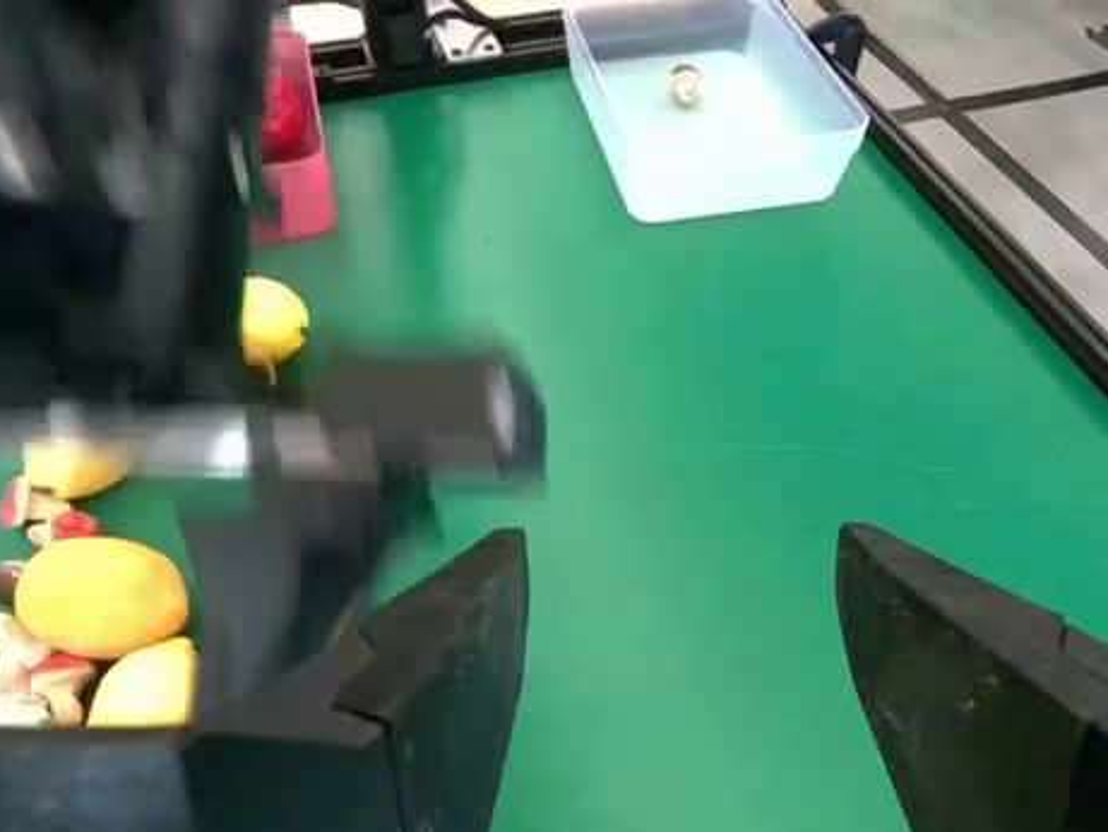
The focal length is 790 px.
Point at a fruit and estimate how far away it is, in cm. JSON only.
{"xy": [97, 587], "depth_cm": 36.6}
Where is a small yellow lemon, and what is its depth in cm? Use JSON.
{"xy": [275, 323], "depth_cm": 48.6}
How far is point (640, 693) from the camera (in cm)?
39.8
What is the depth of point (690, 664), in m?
0.408
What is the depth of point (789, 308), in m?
0.567
